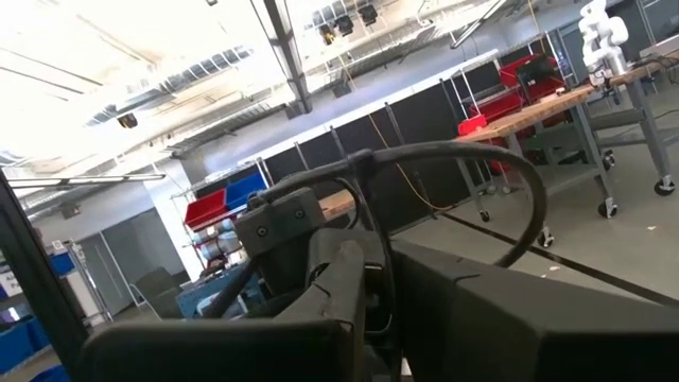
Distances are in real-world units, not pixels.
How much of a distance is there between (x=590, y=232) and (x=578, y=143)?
2.909 ft

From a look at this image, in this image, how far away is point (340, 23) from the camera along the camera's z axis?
4123 millimetres

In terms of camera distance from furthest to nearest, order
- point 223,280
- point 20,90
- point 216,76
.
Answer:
point 216,76
point 20,90
point 223,280

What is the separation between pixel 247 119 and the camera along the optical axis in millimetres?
4939

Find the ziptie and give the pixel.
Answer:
(373, 227)

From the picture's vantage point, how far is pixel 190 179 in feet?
16.373

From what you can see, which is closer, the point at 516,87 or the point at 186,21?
the point at 186,21

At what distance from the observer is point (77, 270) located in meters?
3.628

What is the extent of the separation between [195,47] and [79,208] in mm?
2939

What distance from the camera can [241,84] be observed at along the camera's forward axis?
14.386 ft

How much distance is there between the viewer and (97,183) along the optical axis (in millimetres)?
4389

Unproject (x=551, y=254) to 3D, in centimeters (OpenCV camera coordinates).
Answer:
(153.2, 44.2, 248.2)

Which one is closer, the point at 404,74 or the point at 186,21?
the point at 186,21

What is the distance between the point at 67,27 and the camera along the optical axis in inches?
105.33

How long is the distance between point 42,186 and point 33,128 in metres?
0.844

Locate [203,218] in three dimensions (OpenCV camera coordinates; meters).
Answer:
(-1.446, 0.259, 3.597)

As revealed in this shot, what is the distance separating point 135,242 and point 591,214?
521.1 cm

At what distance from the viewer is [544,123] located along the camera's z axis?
347.3 cm
